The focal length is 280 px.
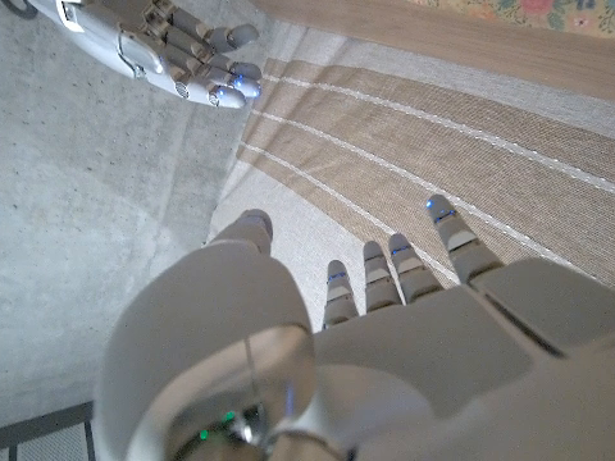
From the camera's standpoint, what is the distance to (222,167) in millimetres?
1129

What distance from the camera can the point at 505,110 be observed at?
455 mm

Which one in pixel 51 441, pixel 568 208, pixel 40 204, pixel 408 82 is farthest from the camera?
pixel 51 441

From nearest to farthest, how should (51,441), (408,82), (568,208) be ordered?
(568,208) → (408,82) → (51,441)

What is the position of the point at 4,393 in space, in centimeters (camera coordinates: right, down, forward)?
(-108.5, 54.2, 109.9)

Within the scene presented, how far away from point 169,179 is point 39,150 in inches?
12.75

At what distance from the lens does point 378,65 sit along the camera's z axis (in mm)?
653

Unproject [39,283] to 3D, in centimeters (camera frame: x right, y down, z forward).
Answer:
(-85.7, 15.8, 98.0)

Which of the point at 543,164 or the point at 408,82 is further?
the point at 408,82

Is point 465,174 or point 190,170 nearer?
point 465,174

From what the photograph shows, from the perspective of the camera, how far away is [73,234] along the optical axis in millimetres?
967

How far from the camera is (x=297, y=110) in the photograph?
2.783 ft

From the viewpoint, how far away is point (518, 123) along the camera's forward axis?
44.1 cm

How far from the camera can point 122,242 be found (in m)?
1.063

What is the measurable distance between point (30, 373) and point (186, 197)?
0.822 meters

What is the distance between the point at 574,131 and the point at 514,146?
74mm

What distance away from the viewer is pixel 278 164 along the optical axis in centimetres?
89.0

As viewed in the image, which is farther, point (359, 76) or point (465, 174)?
point (359, 76)

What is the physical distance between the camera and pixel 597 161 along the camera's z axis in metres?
0.369

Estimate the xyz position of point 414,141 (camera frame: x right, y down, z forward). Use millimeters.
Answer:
(219, -166, 568)

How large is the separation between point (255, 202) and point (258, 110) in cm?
30.1

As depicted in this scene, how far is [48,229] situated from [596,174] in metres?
1.305

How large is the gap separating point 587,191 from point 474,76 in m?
0.253
